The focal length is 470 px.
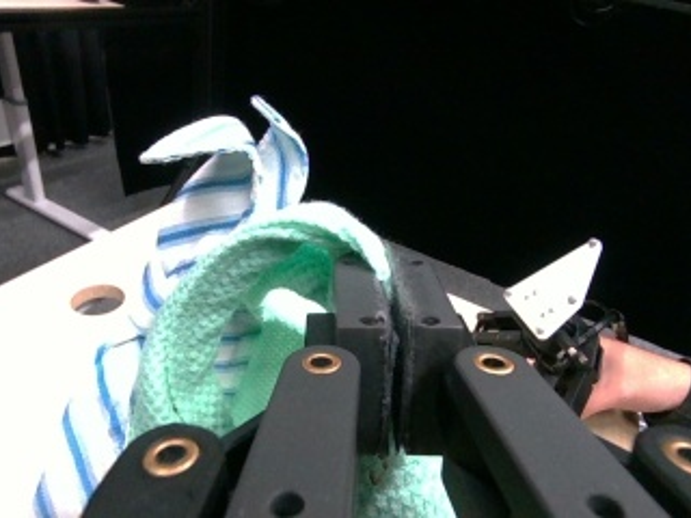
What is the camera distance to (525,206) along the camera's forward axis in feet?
4.01

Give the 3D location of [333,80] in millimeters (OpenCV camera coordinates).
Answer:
(-34, -494, 1299)

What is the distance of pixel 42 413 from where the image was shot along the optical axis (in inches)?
13.74

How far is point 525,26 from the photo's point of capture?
1061 millimetres

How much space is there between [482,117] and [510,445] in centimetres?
122.4

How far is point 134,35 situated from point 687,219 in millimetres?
1540

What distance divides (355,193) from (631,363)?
3.554ft

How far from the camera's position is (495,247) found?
1301mm

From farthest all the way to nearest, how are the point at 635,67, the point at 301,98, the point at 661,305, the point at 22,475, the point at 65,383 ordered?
the point at 301,98 > the point at 661,305 > the point at 635,67 > the point at 65,383 > the point at 22,475

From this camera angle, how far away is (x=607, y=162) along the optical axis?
110.8 centimetres

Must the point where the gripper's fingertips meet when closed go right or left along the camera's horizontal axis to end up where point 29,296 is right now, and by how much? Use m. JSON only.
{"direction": "left", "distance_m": 0.315}

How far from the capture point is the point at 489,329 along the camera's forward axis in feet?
1.44

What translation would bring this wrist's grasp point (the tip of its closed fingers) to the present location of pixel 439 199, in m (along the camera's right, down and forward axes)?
(0.253, -0.173, 1.195)

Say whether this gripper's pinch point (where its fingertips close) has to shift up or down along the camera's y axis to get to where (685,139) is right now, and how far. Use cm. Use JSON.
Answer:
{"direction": "up", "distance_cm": 27.0}

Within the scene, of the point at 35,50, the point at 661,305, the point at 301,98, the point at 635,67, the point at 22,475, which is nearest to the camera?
the point at 22,475

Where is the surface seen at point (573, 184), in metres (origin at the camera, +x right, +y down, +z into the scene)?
(0.558, -0.183, 1.156)

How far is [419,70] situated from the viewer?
3.902 ft

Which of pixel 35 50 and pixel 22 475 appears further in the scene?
pixel 35 50

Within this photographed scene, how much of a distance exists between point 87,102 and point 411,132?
1.73 m

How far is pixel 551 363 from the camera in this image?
1.233 feet

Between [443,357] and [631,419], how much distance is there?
480mm

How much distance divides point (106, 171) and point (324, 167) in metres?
1.20

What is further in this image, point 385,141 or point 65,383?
point 385,141

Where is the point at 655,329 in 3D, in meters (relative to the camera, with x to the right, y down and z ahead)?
(0.801, 0.182, 1.218)

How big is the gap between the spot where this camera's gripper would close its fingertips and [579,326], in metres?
0.30

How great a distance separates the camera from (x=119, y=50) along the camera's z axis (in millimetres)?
1350
